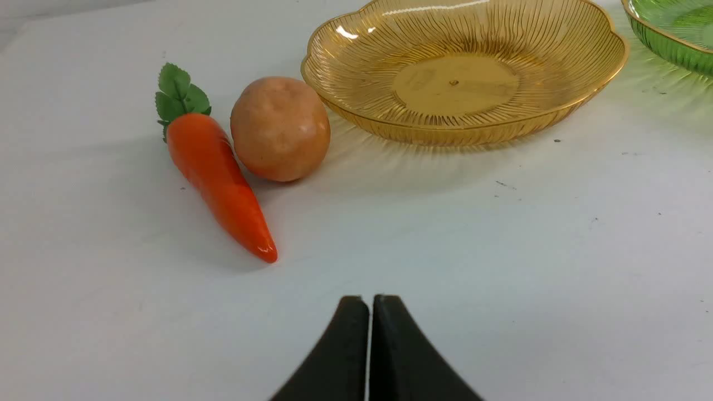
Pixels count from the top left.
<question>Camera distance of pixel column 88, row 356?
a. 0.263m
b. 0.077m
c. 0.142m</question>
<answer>a</answer>
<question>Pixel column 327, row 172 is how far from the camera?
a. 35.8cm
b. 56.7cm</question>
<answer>a</answer>
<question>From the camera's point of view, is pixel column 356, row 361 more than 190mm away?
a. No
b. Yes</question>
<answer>a</answer>
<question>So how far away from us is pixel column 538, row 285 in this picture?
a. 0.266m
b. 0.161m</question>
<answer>a</answer>
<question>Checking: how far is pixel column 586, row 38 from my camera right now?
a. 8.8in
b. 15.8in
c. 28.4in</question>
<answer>b</answer>
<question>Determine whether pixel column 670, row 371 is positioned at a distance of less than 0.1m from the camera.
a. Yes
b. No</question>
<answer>b</answer>
